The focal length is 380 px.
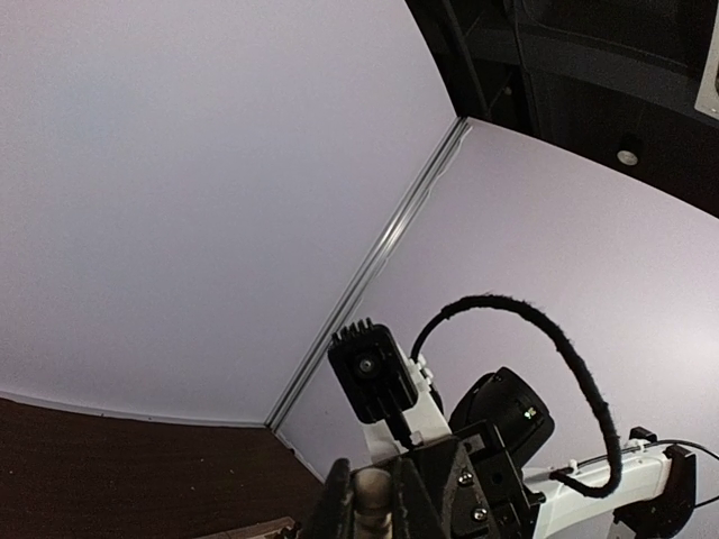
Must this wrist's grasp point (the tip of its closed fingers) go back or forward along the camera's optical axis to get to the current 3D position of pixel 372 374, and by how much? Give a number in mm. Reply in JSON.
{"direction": "forward", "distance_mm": 102}

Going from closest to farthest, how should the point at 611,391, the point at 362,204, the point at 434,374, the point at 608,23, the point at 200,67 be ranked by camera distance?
the point at 200,67, the point at 611,391, the point at 434,374, the point at 362,204, the point at 608,23

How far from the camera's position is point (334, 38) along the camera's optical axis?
57.5 cm

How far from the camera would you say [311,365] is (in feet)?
2.975

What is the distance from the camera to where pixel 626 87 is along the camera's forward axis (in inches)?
63.20

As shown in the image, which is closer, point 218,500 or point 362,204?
point 218,500

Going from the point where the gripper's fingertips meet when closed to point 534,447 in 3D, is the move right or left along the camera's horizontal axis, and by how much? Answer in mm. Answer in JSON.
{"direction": "right", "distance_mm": 129}

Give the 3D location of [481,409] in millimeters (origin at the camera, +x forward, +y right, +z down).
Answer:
(262, 83, 95)

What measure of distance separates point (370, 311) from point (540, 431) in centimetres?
66.3

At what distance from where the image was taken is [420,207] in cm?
94.1

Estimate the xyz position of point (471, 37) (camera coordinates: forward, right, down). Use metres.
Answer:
(2.153, 0.694, -1.658)

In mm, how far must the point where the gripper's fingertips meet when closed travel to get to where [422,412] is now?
122

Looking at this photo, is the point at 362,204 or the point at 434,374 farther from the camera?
the point at 362,204

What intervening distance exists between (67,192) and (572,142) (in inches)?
124.85

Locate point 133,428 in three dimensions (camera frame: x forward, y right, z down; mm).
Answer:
(514, -394, 246)

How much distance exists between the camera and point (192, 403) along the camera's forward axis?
0.678m

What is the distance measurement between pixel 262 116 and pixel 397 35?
0.361m

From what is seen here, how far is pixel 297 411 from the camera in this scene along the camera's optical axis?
0.896 metres

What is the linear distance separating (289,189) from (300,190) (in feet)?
0.087

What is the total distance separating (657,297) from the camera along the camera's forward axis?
607 millimetres

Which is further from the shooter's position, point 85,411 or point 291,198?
point 291,198

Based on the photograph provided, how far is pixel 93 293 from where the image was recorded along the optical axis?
450 mm

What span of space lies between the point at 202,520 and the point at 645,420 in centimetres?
76.9

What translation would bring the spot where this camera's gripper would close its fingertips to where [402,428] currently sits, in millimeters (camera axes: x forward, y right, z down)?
(110, 18, 31)

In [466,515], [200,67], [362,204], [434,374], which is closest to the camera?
[466,515]

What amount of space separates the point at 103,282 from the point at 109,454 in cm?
25.3

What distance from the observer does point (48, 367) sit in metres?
0.418
